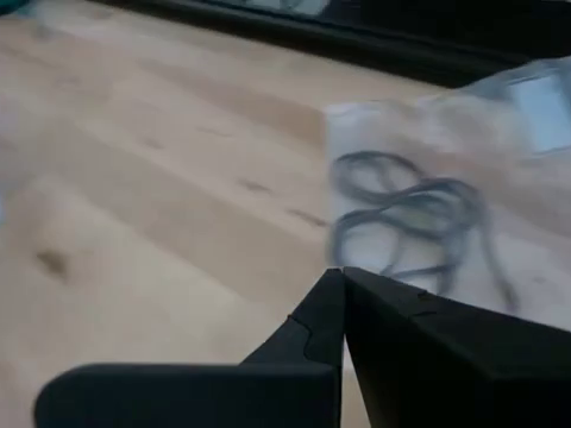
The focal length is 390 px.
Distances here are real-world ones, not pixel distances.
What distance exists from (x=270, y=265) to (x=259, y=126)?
0.350 ft

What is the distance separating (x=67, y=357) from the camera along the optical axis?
19.0 cm

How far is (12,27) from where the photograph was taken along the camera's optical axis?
1.413 ft

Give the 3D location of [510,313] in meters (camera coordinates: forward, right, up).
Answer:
(0.158, 0.096, -0.042)

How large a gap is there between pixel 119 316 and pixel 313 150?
14.2cm

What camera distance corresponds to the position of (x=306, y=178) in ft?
0.738

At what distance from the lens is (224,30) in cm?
34.0

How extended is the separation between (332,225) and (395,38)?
0.152m

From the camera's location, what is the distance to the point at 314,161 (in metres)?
0.232

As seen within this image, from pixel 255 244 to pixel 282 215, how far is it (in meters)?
0.022

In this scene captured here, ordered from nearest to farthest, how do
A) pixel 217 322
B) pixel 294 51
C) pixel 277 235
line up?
pixel 217 322, pixel 277 235, pixel 294 51

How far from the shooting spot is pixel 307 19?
0.983ft

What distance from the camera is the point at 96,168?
0.268 meters

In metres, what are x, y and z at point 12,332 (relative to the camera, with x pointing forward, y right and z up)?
(0.205, -0.141, -0.061)

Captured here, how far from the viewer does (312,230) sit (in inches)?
8.02

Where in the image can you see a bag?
(541, 178)

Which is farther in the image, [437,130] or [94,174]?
[94,174]

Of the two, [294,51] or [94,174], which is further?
[294,51]
